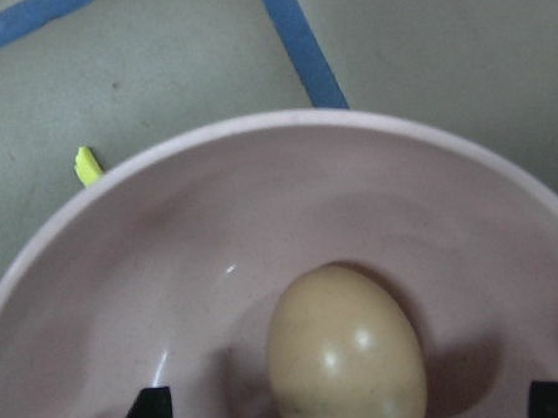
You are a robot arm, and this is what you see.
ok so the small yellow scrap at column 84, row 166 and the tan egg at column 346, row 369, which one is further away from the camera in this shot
the small yellow scrap

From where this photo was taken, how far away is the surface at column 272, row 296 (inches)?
7.2 inches

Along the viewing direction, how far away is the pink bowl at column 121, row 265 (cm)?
15.7 centimetres

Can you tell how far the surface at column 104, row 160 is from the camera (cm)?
18.7 centimetres

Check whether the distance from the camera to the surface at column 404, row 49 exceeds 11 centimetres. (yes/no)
yes

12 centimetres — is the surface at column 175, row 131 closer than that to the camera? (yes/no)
no

